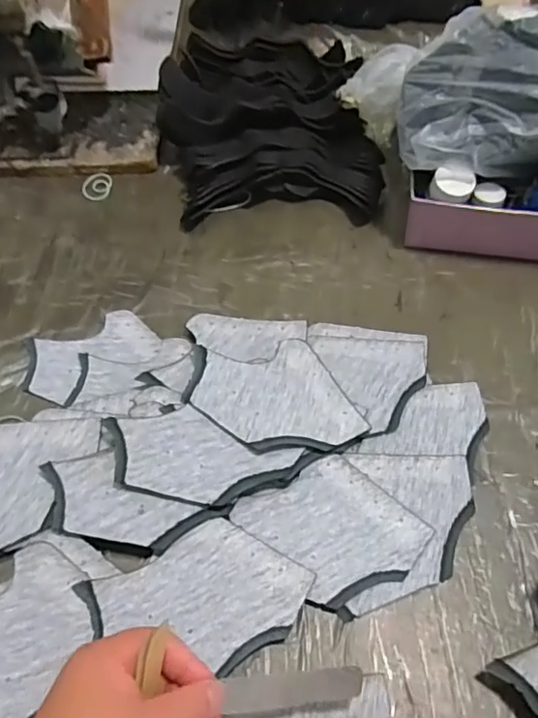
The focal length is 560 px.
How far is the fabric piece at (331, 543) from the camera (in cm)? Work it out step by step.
Edges: (297, 477), (399, 580)
Actual size: about 10.2 cm
Apparent size = sqrt((399 - 297)^2 + (580 - 477)^2) = 145 px
Distance = focal length * actual size / apparent size = 560 * 10.2 / 145 = 39.4 cm
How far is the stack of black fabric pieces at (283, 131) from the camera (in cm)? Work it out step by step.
Edges: (168, 158), (383, 157)
Actual size: about 24.3 cm
Apparent size = sqrt((383 - 168)^2 + (158 - 157)^2) = 215 px
Distance = focal length * actual size / apparent size = 560 * 24.3 / 215 = 63.3 cm
